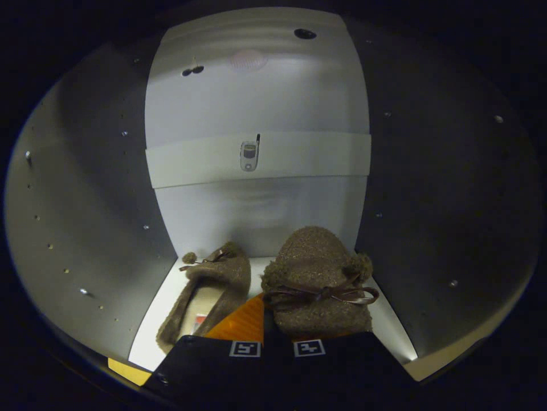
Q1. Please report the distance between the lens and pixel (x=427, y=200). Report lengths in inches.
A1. Estimated at 5.3in.

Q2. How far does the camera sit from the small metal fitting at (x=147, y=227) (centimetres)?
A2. Estimated at 23.4cm.

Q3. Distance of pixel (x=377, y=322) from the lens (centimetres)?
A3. Close to 14.8cm.

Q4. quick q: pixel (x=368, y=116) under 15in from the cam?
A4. yes

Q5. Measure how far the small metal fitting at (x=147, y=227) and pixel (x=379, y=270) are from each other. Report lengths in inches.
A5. It comes to 13.6in.

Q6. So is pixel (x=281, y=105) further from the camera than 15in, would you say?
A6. no

